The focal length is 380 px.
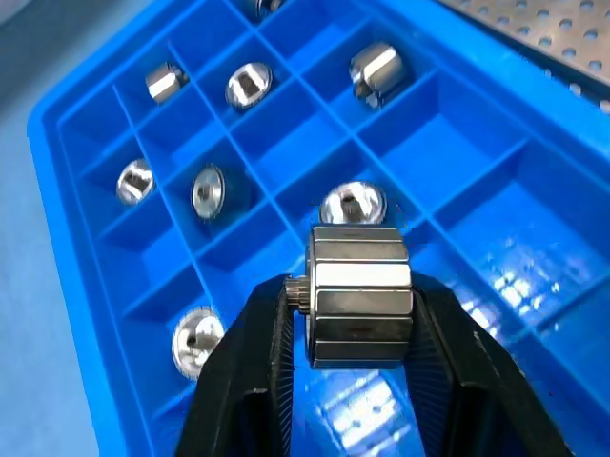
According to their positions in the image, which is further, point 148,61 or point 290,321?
point 148,61

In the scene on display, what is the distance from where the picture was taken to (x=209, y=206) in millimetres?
205

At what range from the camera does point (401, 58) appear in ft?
0.641

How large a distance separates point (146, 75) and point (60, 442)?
0.789 ft

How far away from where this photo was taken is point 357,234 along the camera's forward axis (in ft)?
0.308

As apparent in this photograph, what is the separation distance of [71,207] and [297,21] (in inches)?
6.83

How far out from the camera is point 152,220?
222 mm

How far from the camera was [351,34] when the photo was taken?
203mm

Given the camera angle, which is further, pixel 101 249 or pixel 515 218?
pixel 101 249

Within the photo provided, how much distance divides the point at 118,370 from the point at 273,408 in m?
0.125

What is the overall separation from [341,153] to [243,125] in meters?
0.063

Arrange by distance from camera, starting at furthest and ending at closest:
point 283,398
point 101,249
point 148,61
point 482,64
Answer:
point 148,61
point 101,249
point 482,64
point 283,398

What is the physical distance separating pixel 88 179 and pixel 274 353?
21.9 centimetres

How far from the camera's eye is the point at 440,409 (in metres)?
0.067

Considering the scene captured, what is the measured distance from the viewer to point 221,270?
20.2cm

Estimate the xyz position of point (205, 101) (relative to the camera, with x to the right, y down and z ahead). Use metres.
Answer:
(-0.063, -0.081, 0.233)

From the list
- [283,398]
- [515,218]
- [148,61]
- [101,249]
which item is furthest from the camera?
[148,61]

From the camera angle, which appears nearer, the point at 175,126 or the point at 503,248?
the point at 503,248

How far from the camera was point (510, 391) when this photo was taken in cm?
6.1

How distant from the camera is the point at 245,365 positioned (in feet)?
0.217

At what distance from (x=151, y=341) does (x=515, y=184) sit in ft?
0.629

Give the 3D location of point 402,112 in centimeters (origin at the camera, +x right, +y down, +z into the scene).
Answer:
(4.7, -5.9, 18.6)

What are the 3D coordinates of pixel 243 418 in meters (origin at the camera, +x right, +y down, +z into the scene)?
(-0.010, 0.031, 0.062)
